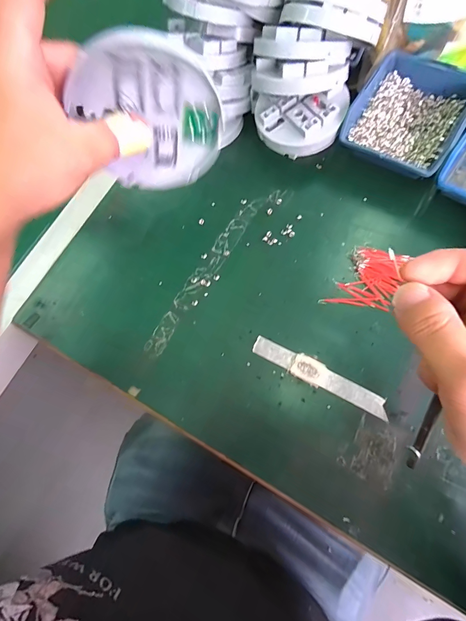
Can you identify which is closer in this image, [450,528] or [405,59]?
[450,528]

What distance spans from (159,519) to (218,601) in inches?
5.83

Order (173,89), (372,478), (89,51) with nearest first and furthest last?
(89,51) → (173,89) → (372,478)

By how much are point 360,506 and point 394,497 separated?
31 mm

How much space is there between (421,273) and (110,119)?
22.0 centimetres

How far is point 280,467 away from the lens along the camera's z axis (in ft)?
0.978

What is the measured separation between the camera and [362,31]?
1.030ft

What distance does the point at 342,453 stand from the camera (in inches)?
11.63

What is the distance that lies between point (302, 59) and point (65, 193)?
287mm

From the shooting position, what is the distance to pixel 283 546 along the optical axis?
39.3 centimetres

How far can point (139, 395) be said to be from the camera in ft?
1.089

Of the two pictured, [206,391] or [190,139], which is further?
[206,391]

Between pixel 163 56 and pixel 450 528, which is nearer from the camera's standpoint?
pixel 163 56

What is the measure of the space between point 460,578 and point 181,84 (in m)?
0.422

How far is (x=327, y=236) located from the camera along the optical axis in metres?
0.365

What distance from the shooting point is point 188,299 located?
35.6 centimetres

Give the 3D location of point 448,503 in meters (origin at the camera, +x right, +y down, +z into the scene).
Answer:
(0.185, 0.165, 0.272)

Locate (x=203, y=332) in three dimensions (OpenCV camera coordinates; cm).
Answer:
(-3.2, 2.4, 34.4)

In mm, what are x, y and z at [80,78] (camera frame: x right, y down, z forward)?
(-96, -146, 200)

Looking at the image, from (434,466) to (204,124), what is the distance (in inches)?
13.67

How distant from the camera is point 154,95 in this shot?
0.700 feet

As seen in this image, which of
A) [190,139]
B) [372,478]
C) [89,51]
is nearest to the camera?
[89,51]

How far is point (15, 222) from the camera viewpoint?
0.199 meters
